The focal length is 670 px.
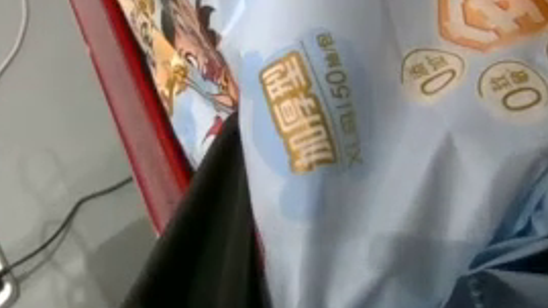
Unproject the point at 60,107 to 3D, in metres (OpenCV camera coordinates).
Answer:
(-0.403, -0.090, 1.306)

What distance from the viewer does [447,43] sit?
98 millimetres

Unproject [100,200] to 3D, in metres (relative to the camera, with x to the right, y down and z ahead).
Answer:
(-0.307, 0.084, 1.227)

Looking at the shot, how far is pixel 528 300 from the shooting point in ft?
0.303

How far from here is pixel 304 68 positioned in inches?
3.74

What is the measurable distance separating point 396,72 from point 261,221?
0.096 feet

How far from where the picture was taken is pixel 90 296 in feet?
3.835

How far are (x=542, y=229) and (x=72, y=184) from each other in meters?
1.223

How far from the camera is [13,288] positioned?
3.928 feet

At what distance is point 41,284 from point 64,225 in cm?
10.7

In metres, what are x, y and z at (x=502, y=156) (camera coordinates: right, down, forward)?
(0.032, 0.000, 0.090)

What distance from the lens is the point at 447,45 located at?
3.84 inches

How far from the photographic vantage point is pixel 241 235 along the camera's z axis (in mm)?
93

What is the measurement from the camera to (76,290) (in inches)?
46.29

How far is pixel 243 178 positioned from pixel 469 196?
0.034 metres

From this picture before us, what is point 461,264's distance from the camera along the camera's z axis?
8.9 cm
